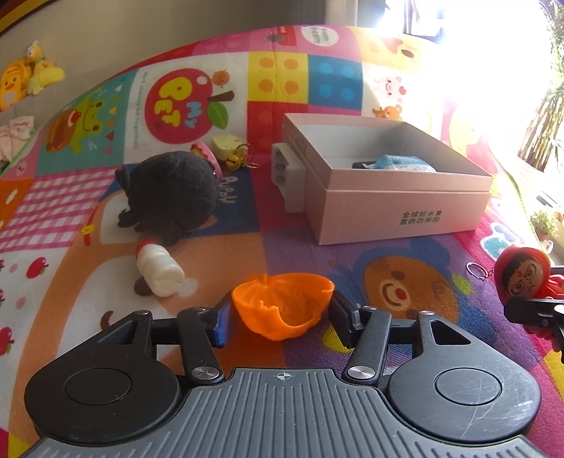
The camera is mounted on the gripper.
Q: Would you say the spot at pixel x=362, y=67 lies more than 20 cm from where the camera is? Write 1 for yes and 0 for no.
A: 1
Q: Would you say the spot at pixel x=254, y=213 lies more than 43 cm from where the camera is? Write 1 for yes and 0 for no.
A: 0
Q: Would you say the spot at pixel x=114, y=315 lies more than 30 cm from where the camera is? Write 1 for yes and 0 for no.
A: 0
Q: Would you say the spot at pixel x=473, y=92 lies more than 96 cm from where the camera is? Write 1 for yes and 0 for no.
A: 0
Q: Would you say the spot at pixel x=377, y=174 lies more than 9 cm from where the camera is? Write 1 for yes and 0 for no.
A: 1
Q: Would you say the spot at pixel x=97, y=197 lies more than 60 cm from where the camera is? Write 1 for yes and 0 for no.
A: 0
